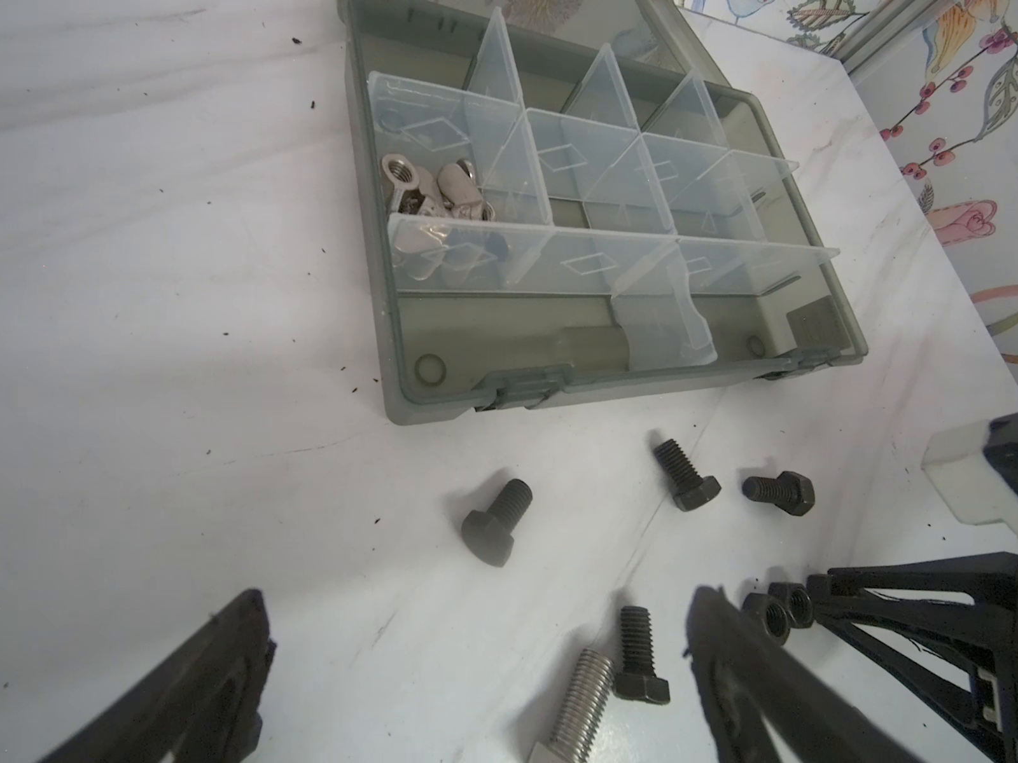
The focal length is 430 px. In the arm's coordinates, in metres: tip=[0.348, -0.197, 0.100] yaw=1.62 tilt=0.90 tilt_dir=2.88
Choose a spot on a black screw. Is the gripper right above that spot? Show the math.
Black screw: pixel (696, 491)
Where the gripper would land: (394, 588)
Offset right in the image ≈ 0.152 m
Offset up in the image ≈ 0.039 m
Image right, in the arm's axes = (cos(yaw), sin(yaw)) = (cos(1.62), sin(1.62)) = (-0.049, 0.999)
Image up, in the arm's axes = (-sin(yaw), cos(yaw)) = (-0.999, -0.049)
Move = offset right × image right + offset up × image up = 0.152 × (-0.049, 0.999) + 0.039 × (-0.999, -0.049) = (-0.046, 0.150) m
New position = tip + move = (0.348, -0.197) + (-0.046, 0.150) = (0.302, -0.047) m
Distance to move = √((-0.046)² + 0.150²) = 0.157 m
Lined up (within 0.02 m)? 0.157 ≥ 0.02, so no
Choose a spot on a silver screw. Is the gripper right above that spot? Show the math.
Silver screw: pixel (577, 708)
Where the gripper would land: (394, 588)
Offset right in the image ≈ 0.074 m
Offset up in the image ≈ -0.043 m
Image right, in the arm's axes = (cos(yaw), sin(yaw)) = (cos(1.62), sin(1.62)) = (-0.049, 0.999)
Image up, in the arm's axes = (-sin(yaw), cos(yaw)) = (-0.999, -0.049)
Move = offset right × image right + offset up × image up = 0.074 × (-0.049, 0.999) + (-0.043) × (-0.999, -0.049) = (0.039, 0.076) m
New position = tip + move = (0.348, -0.197) + (0.039, 0.076) = (0.387, -0.121) m
Distance to move = √(0.039² + 0.076²) = 0.085 m
Lined up (within 0.02 m)? 0.085 ≥ 0.02, so no
